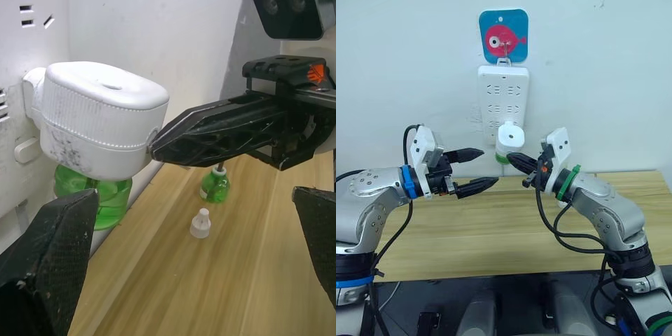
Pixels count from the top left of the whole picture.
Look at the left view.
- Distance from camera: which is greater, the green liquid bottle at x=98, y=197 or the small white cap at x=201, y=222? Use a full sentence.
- For the green liquid bottle at x=98, y=197 versus the small white cap at x=201, y=222, the deeper object is the small white cap.
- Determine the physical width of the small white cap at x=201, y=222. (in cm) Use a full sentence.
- From the image, the width of the small white cap at x=201, y=222 is estimated at 2.6 centimeters.
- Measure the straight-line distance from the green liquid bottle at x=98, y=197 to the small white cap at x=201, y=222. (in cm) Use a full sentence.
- Measured in 3D, the distance from the green liquid bottle at x=98, y=197 to the small white cap at x=201, y=222 is 28.6 centimeters.
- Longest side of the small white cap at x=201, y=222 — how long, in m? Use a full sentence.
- A ruler laid along the small white cap at x=201, y=222 would read about 0.041 meters.
